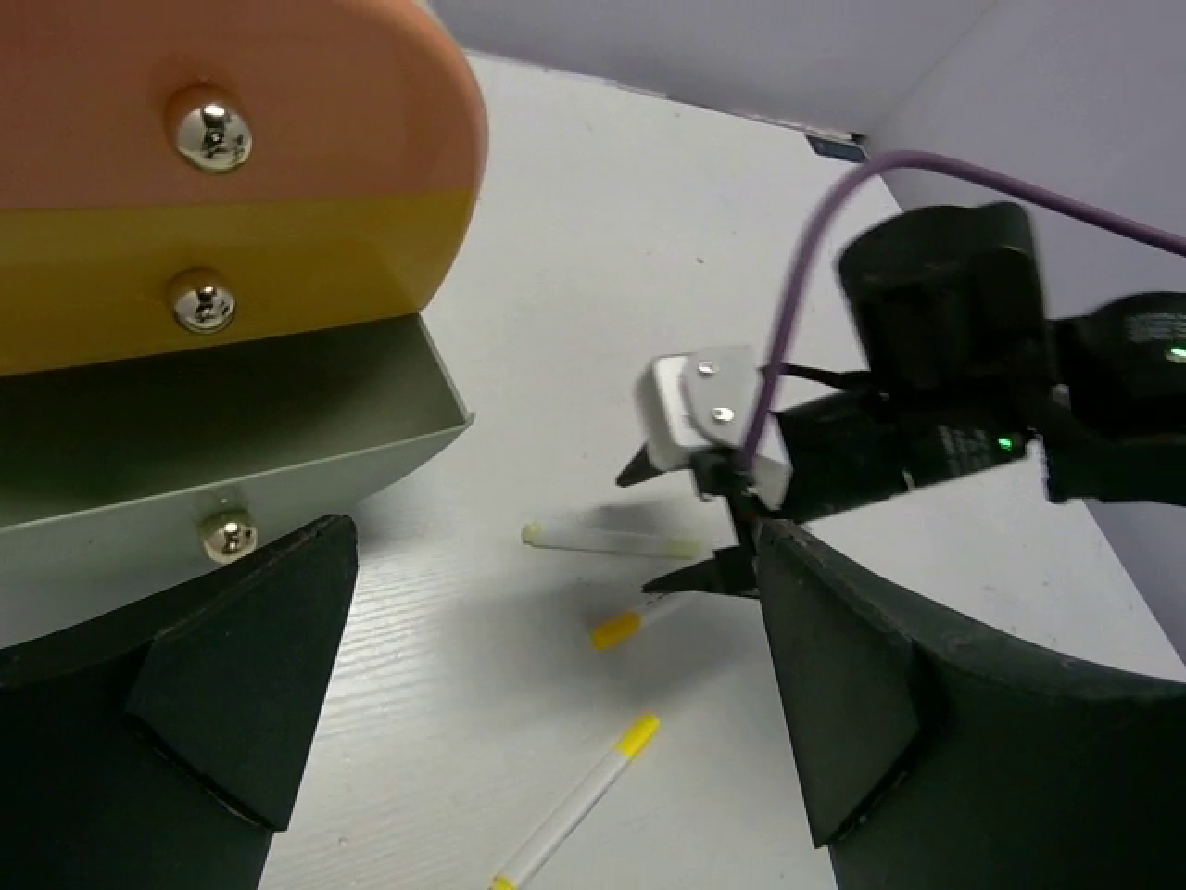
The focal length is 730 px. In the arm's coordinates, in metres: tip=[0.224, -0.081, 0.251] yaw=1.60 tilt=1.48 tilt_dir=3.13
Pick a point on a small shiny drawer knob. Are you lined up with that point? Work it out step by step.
Small shiny drawer knob: at (228, 533)
Spot straight below the gripper: (328, 751)
Error right in the picture ≈ -0.065 m
Error up in the picture ≈ 0.066 m
Picture right, in the arm's axes = (cos(yaw), sin(yaw)) = (cos(1.60), sin(1.60)) = (-0.029, 1.000)
Picture up, in the arm's axes = (-sin(yaw), cos(yaw)) = (-1.000, -0.029)
Move = error right × picture right + error up × picture up = -0.065 × (-0.029, 1.000) + 0.066 × (-1.000, -0.029) = (-0.064, -0.067) m
Target = tip + move = (0.224, -0.081) + (-0.064, -0.067) = (0.160, -0.148) m
Distance to move = √((-0.064)² + (-0.067)²) = 0.093 m
Lined up (within 0.02 m)? 0.093 ≥ 0.02, so no
